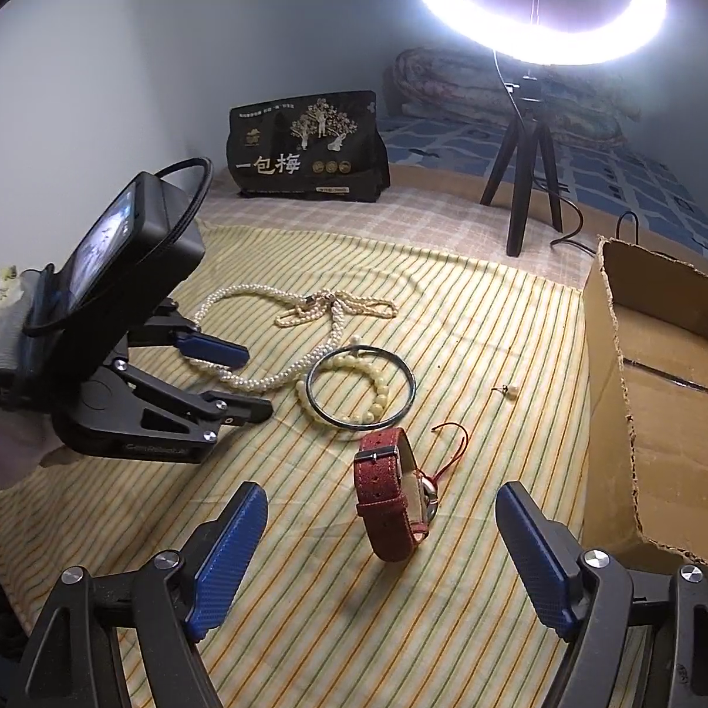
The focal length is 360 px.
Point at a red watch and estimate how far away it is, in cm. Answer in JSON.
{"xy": [389, 499], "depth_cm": 13.9}
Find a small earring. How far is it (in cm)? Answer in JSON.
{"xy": [509, 388], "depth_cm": 22.9}
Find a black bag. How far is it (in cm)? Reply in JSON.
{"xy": [306, 147], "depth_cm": 39.9}
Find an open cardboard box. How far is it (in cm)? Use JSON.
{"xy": [683, 423], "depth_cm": 20.0}
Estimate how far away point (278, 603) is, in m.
0.158
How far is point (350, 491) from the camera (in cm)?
19.7
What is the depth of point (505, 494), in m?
0.105
